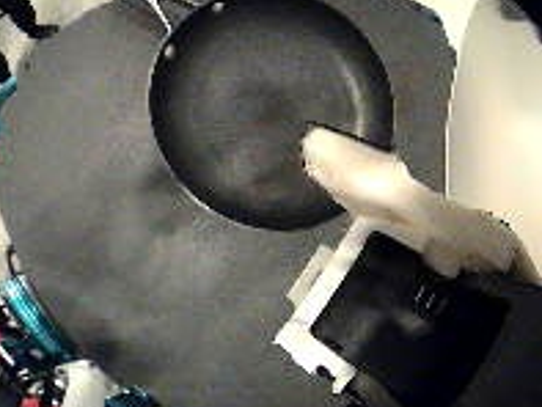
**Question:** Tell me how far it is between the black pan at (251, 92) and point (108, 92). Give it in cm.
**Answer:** Just about 17.7 cm.

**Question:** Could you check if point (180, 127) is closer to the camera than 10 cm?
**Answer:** No

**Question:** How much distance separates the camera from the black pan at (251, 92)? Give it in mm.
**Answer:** Somewhere near 237 mm.

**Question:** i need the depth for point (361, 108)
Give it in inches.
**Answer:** It's about 10.3 in away.

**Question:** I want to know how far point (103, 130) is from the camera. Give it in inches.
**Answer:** I'd say 8.2 in.

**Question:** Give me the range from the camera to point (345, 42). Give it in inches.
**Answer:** Roughly 9.1 in from the viewpoint.

